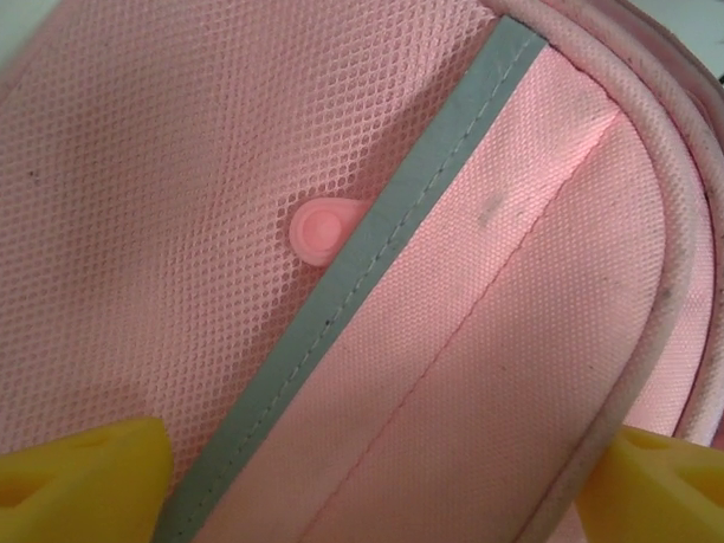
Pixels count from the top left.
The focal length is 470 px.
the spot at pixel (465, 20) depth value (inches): 3.6
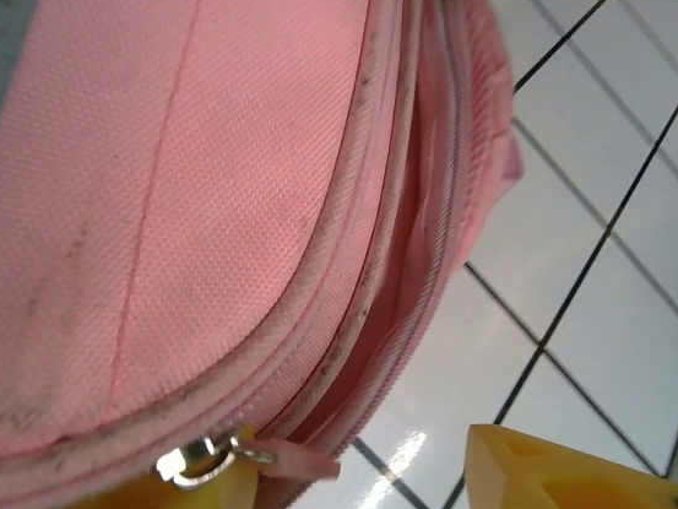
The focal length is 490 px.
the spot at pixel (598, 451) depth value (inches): 9.0
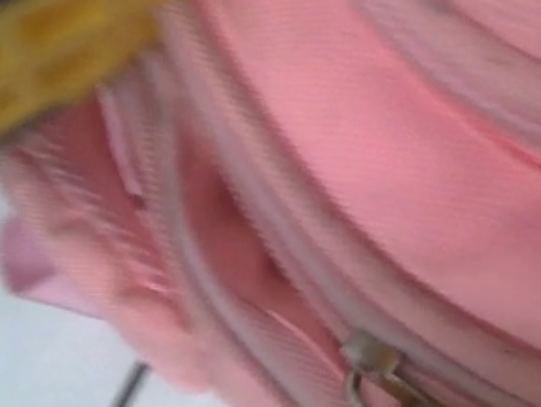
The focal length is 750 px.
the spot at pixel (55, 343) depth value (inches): 9.3
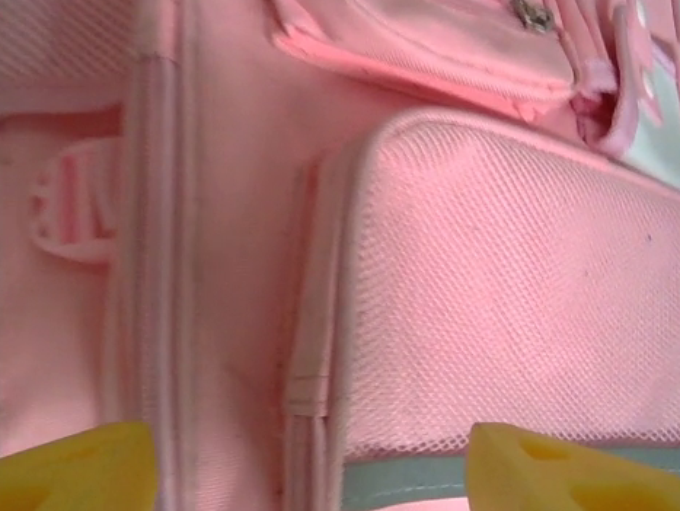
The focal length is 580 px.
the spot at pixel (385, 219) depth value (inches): 5.3
